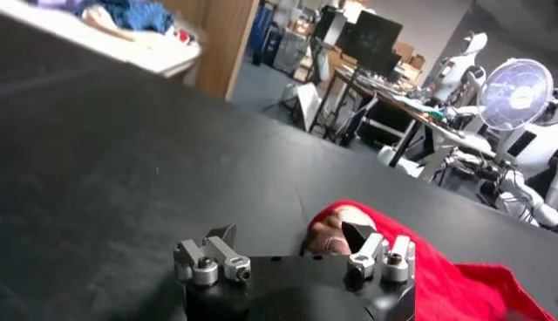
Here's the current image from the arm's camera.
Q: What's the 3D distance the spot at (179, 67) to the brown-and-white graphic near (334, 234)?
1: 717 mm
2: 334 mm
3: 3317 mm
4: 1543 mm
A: 1
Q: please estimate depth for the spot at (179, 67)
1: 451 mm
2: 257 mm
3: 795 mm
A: 3
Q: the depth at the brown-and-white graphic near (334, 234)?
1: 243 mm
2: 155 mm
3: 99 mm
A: 1
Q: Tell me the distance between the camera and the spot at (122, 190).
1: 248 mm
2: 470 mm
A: 1
